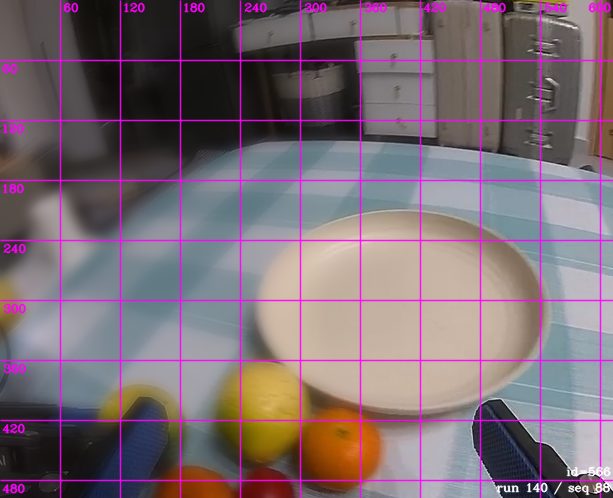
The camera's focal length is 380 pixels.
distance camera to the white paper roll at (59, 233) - 52.7 centimetres
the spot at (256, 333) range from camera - 26.2 centimetres
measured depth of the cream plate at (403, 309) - 25.5 centimetres
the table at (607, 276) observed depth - 25.0 centimetres
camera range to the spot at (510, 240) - 31.1 centimetres
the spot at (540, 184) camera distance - 39.9 centimetres
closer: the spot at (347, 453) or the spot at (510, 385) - the spot at (347, 453)
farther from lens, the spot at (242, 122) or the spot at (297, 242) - the spot at (242, 122)
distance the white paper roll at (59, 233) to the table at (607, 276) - 73.1 centimetres
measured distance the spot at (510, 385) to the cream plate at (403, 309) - 9.3 centimetres
